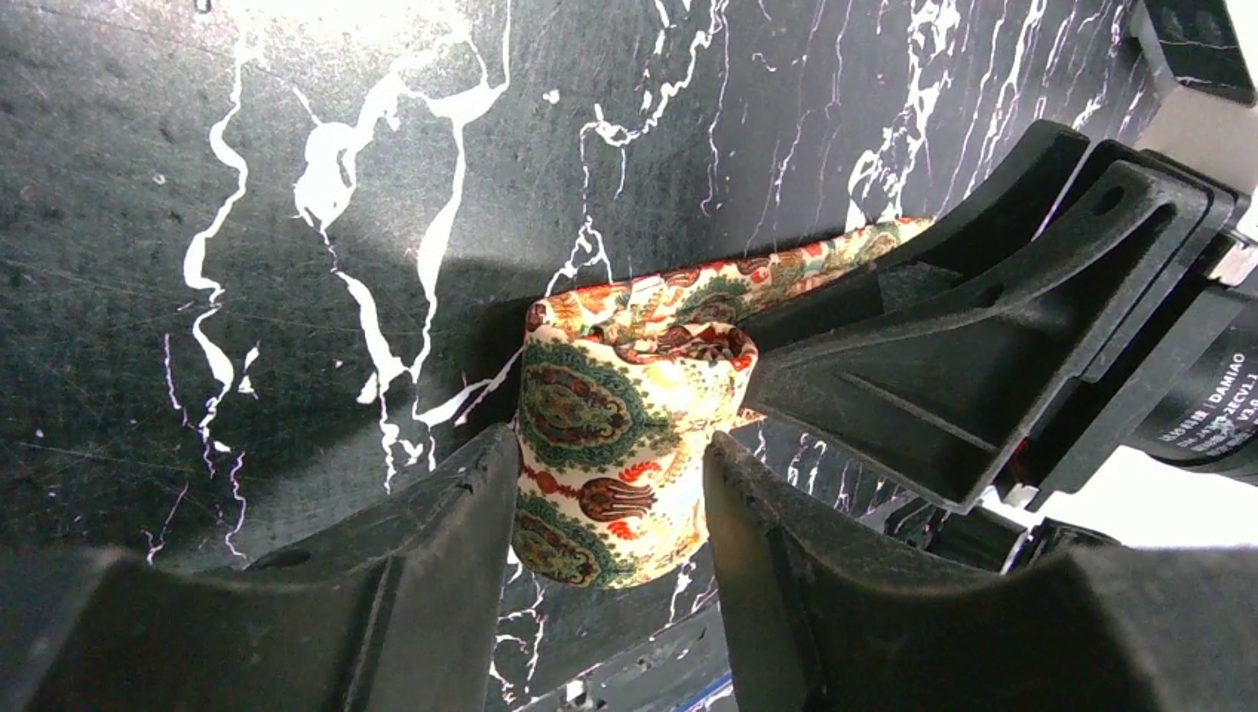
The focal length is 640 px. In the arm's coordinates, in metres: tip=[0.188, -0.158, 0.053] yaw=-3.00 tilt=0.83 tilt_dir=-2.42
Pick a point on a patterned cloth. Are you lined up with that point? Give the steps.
Patterned cloth: at (640, 356)
Where the gripper would land if it went straight down: (602, 435)
Gap right in the picture: about 0.010 m
Gap up in the picture: about 0.017 m
Picture right, in the arm's axes = (cos(yaw), sin(yaw)) = (cos(-3.00), sin(-3.00)) = (-0.990, -0.141)
Picture up, in the arm's axes = (-sin(yaw), cos(yaw)) = (0.141, -0.990)
Move = gap right * picture right + gap up * picture up = 0.010 * (-0.990, -0.141) + 0.017 * (0.141, -0.990) = (-0.008, -0.018) m
New position = tip + move = (0.188, -0.158) + (-0.008, -0.018) = (0.180, -0.176) m
Length of the move = sqrt((-0.008)^2 + (-0.018)^2) = 0.01970 m
Lined up (within 0.02 m)? 0.01970 < 0.02, so yes
